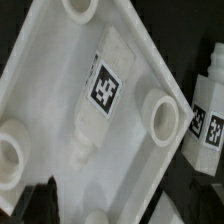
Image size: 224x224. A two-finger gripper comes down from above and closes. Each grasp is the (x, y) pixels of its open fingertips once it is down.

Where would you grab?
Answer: [[74, 76], [114, 120]]

